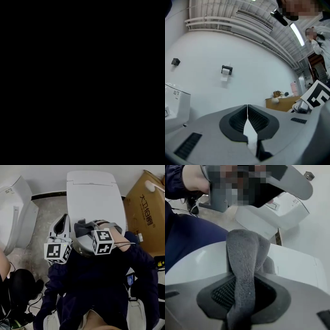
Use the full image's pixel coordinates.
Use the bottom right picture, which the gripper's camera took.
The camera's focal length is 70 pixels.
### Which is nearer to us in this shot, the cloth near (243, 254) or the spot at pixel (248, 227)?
The cloth near (243, 254)

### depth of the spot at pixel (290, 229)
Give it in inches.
About 34in

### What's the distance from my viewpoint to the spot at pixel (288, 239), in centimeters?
About 85cm

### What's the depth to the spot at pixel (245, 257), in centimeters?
About 10cm

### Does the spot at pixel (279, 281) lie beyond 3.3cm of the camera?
Yes

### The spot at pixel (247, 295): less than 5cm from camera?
No

